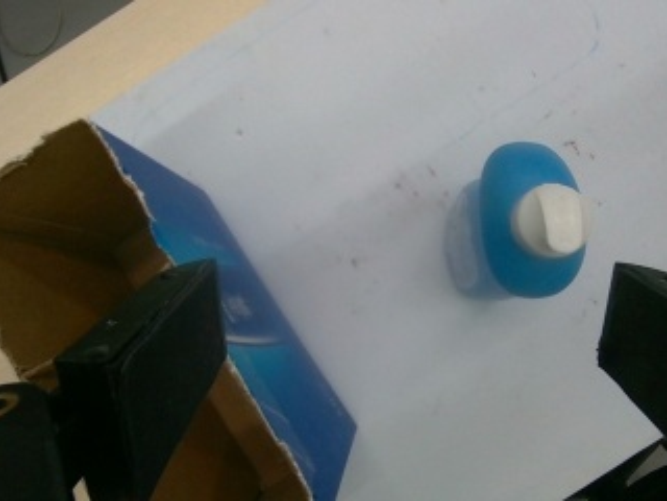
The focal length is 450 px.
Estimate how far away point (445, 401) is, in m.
0.380
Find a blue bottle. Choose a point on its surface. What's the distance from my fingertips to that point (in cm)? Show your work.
Where the fingertips would meet: pixel (403, 281), depth ≈ 11.4 cm
Blue bottle: pixel (526, 236), depth ≈ 20.0 cm
Forward = object depth - fingertip depth = 20.0 - 11.4 = 8.6 cm
Right of the fingertips ≈ 6.1 cm
Down from the fingertips ≈ -1.4 cm
Straight-line distance = √(forward² + right² + down²) = √(8.6² + 6.1² + (-1.4)²) = 10.6 cm
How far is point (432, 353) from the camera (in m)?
0.384
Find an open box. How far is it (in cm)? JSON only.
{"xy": [61, 255], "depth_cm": 32.1}
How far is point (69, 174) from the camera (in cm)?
27.4
